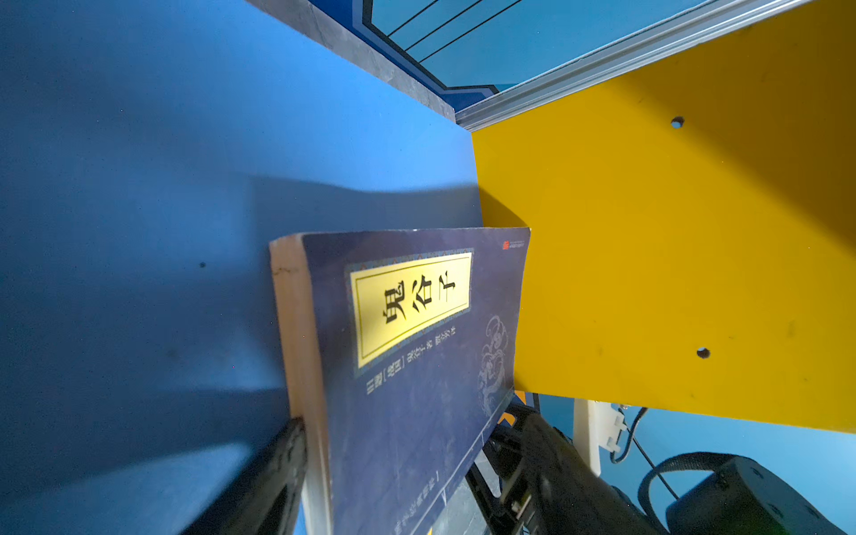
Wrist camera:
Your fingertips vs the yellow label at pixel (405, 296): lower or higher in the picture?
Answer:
In the picture, the fingertips appear lower than the yellow label at pixel (405, 296).
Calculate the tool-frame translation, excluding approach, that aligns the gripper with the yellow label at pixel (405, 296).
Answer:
Go 3 mm to the left and 25 mm up.
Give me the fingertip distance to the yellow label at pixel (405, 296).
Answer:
The gap is 45 mm.
